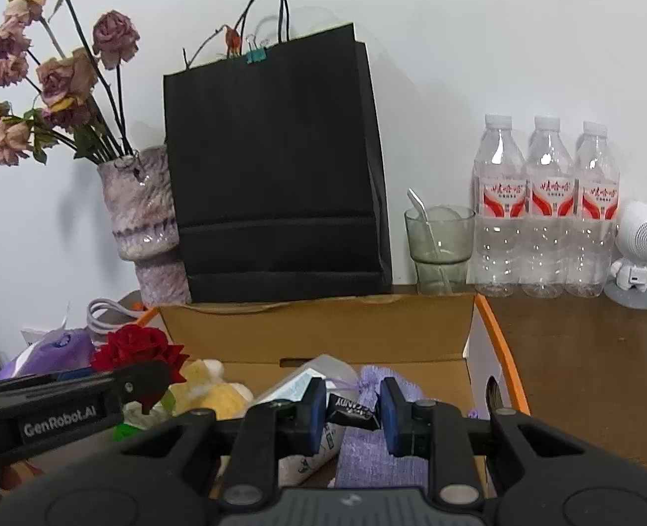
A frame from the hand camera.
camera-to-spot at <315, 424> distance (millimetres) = 92
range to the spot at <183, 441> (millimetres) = 71
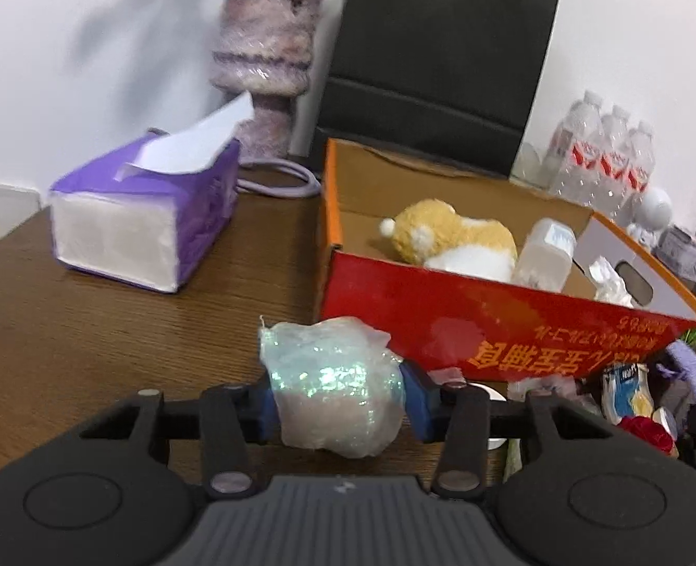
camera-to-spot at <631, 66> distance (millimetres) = 441
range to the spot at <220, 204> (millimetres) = 280
